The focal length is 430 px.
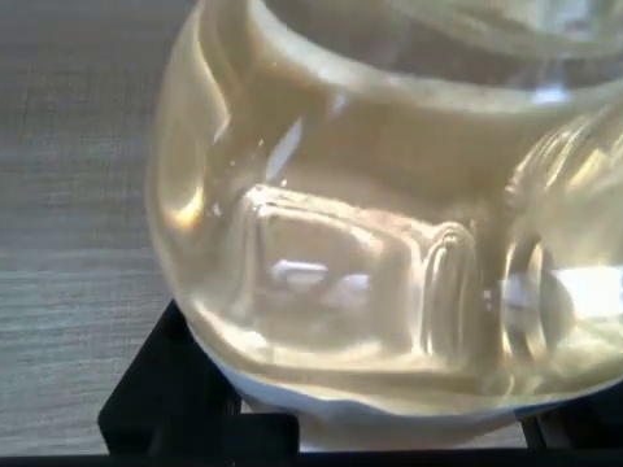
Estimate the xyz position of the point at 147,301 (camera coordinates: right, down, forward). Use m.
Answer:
(-0.071, 0.029, 0.184)

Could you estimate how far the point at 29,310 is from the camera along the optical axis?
177 mm

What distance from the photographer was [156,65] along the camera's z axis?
0.224 m

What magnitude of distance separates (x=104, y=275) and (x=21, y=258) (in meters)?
0.035

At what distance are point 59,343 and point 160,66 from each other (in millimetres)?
144

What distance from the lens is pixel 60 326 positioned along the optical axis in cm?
17.7

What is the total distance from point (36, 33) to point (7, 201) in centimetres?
9.3

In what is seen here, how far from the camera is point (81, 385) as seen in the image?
6.68 inches

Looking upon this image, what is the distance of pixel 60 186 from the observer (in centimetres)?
19.6

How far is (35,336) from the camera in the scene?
174mm

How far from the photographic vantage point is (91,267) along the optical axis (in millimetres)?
186

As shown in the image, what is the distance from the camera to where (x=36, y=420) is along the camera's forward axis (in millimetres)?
163

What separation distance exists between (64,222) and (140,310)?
2.11 inches

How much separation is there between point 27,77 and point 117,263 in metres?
0.107

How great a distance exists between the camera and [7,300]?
177mm

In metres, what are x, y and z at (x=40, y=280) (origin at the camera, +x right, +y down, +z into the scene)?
(-0.114, 0.020, 0.182)

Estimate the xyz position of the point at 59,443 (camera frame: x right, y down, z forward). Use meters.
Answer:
(-0.095, 0.079, 0.161)

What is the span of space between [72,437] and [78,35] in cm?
19.3
